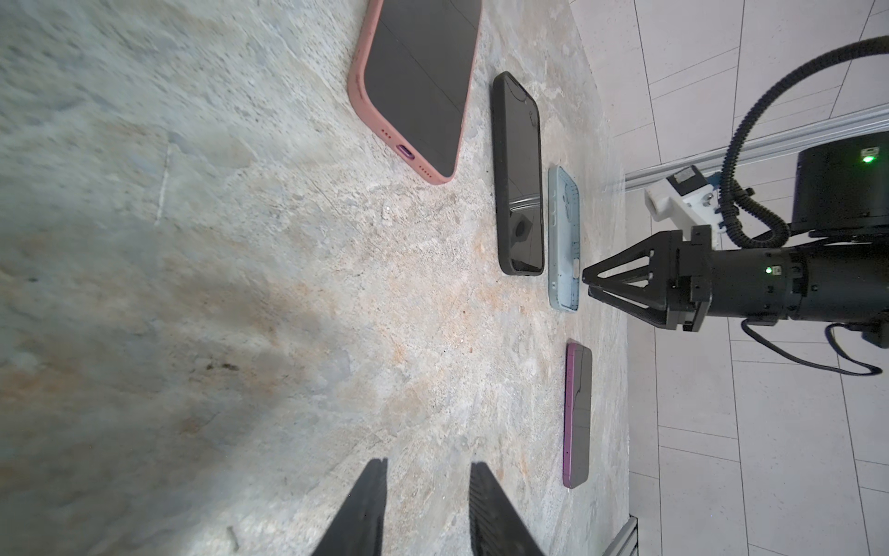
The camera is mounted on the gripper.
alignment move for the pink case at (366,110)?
Roughly 2.7cm to the left and 9.5cm up.
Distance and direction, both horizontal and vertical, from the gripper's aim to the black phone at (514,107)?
Jog 7.4cm to the right and 10.3cm up.
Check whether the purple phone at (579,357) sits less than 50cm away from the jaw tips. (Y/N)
Y
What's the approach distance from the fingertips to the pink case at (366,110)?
Looks like 10.2cm.
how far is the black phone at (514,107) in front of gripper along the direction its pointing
Roughly 23.0cm ahead of the tips.
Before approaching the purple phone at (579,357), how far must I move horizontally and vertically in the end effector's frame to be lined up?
The gripper should go 18.0cm to the right and 13.7cm down.
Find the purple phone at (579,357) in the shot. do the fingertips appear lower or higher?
The fingertips are lower in the shot.
